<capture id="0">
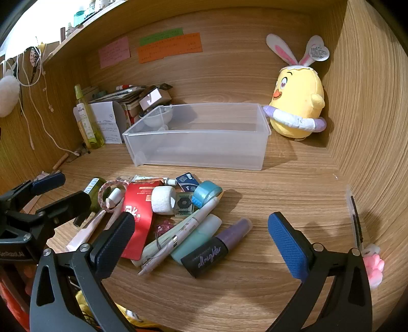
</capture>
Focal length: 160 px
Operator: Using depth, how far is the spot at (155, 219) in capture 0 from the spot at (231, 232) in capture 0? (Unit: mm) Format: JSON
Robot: {"value_mm": 103}
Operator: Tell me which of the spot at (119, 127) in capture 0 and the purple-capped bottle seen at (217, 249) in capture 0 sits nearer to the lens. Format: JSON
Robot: {"value": "purple-capped bottle seen at (217, 249) in capture 0"}
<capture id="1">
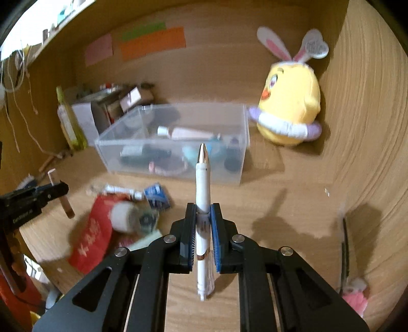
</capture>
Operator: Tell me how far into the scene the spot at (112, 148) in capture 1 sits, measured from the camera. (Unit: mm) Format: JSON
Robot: {"value_mm": 236}
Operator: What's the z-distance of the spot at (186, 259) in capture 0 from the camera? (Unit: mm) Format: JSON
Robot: {"value_mm": 132}
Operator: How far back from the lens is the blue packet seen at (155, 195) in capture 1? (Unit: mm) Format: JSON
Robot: {"value_mm": 225}
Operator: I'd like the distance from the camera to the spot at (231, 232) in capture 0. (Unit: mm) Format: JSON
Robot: {"value_mm": 158}
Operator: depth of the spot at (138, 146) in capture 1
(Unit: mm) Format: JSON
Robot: {"value_mm": 222}
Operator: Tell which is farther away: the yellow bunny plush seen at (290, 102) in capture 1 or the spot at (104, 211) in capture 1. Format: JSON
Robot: {"value": "yellow bunny plush seen at (290, 102) in capture 1"}
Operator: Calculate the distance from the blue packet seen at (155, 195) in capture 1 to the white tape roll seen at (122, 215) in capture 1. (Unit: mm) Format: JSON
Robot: {"value_mm": 67}
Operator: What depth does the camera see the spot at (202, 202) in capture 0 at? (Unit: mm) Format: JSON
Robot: {"value_mm": 190}
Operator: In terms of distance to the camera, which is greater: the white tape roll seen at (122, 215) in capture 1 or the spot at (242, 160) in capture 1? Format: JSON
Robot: {"value": "spot at (242, 160) in capture 1"}
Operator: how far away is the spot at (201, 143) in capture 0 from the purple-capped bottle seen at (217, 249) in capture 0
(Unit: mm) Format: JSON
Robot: {"value_mm": 164}
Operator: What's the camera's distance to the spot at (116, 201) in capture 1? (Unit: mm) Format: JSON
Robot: {"value_mm": 192}
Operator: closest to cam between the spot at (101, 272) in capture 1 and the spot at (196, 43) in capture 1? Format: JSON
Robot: {"value": "spot at (101, 272) in capture 1"}
